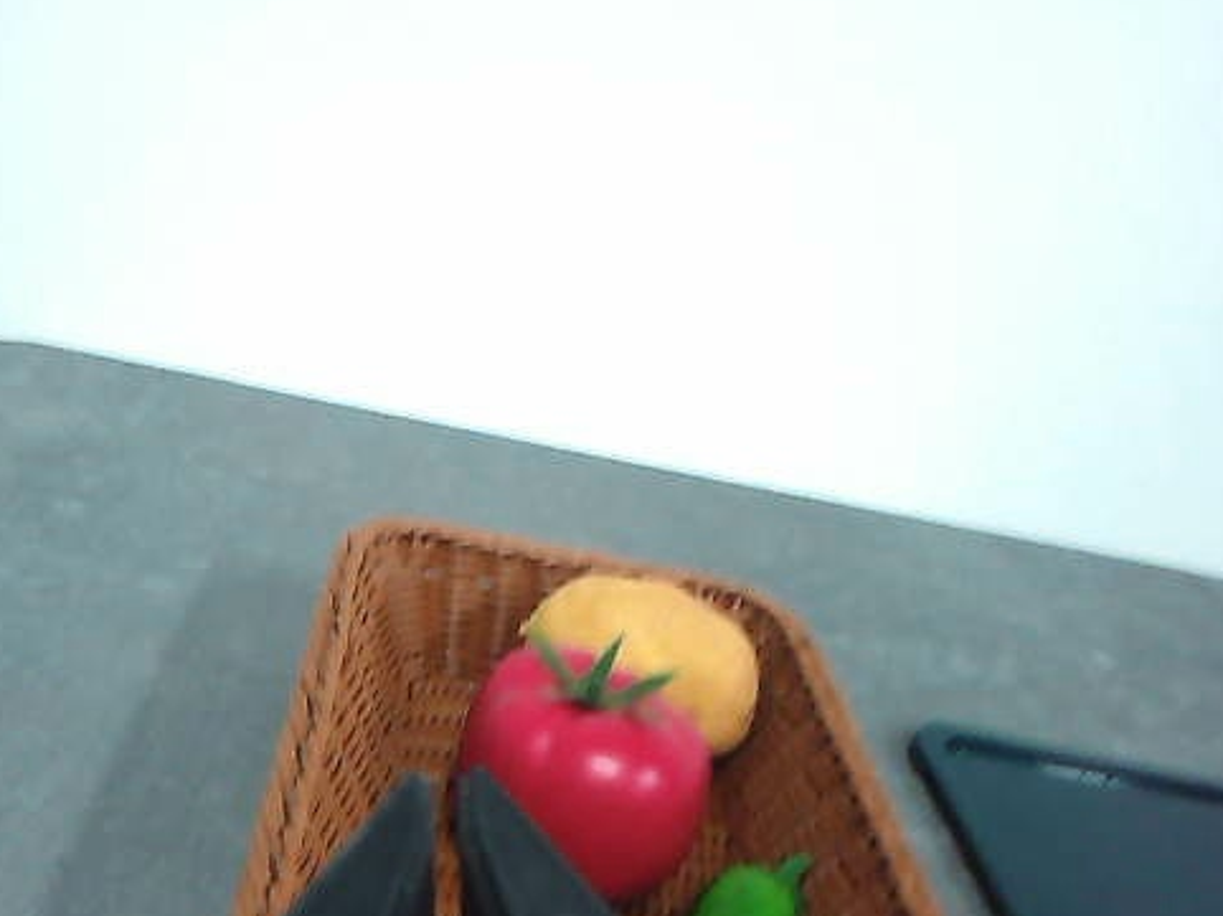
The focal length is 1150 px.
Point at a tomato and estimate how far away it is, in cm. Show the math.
Pixel: (577, 737)
Opposite edges: (497, 668), (691, 840)
Span in the image = sqrt((691 - 497)^2 + (840 - 668)^2) = 259 px
Actual span ≈ 7.9 cm
Depth = focal length * actual span / span in the image = 1150 * 7.9 / 259 = 35.1 cm
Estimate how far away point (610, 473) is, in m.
0.76
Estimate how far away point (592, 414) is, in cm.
76.9
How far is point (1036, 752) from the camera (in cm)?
53.6
